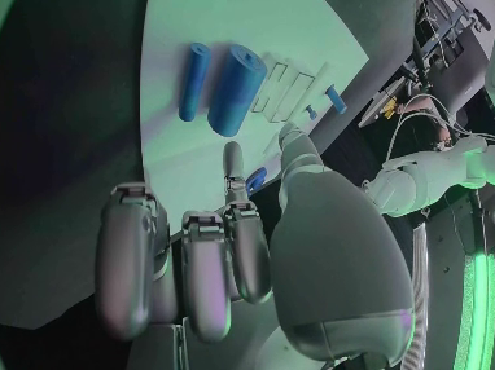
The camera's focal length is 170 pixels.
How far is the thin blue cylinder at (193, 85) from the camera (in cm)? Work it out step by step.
Actual size ≈ 4.9 cm
Edges: (186, 121), (201, 45)
Size in pixels = √((201 - 186)² + (121 - 45)²) = 77 px
Depth = focal length × actual size / size in pixels = 170 × 4.9 / 77 = 10.8 cm
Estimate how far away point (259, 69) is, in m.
0.12
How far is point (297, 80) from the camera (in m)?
0.17
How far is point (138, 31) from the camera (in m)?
0.07
